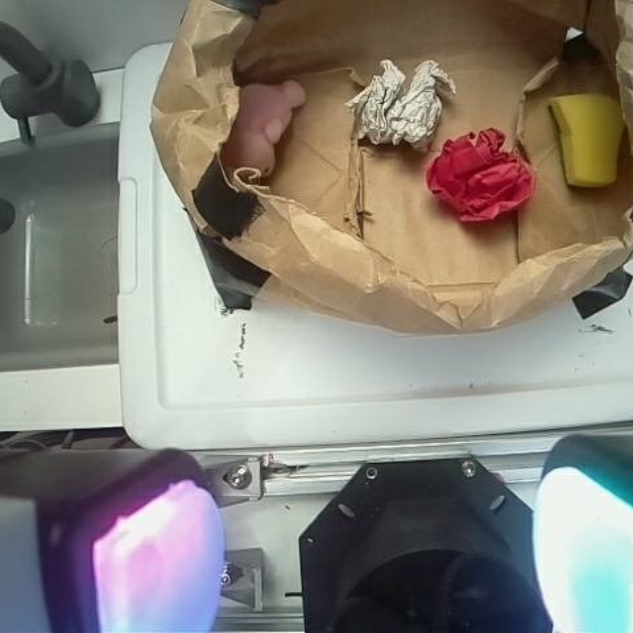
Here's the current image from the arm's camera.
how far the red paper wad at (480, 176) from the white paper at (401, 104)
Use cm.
6 centimetres
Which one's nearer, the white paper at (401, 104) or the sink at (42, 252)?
the white paper
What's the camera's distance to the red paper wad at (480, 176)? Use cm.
25 centimetres
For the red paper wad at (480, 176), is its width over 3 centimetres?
yes
